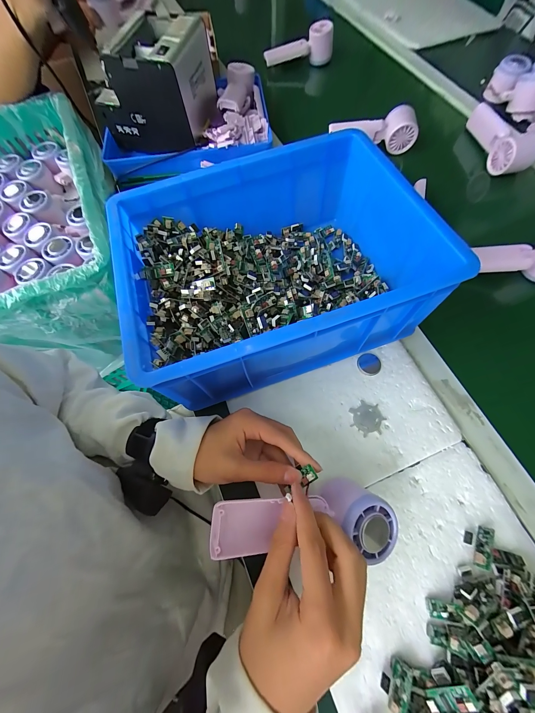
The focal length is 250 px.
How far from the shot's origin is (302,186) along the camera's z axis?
1.202ft

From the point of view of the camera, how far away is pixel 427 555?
266 mm

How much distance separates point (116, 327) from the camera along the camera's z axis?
1.451 feet

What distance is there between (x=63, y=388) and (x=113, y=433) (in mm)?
91

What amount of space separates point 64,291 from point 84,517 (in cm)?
29.5

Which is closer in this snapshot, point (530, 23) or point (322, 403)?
point (322, 403)

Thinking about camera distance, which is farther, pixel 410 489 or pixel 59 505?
pixel 410 489

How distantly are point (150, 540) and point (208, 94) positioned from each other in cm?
71.3

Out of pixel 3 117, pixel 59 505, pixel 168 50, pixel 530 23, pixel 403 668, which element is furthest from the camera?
pixel 530 23

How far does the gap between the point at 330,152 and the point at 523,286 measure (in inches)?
14.58

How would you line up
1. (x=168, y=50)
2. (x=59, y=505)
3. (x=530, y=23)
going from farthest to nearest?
(x=530, y=23)
(x=168, y=50)
(x=59, y=505)

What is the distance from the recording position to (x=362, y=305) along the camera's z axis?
22.6 cm

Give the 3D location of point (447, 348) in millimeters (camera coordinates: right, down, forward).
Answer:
(567, -24, 803)

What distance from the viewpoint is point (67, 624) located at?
175 millimetres

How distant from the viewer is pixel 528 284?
1.313ft

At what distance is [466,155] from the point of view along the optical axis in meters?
0.53

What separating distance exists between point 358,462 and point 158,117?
2.103ft

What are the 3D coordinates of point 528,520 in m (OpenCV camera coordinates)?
(0.290, 0.182, 0.283)

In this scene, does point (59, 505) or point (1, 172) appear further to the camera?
point (1, 172)

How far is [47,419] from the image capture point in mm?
258

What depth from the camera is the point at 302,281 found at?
1.116 feet

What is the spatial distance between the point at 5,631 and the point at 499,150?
817 millimetres

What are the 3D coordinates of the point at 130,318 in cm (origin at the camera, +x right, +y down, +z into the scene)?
(-12.8, -3.5, 23.8)
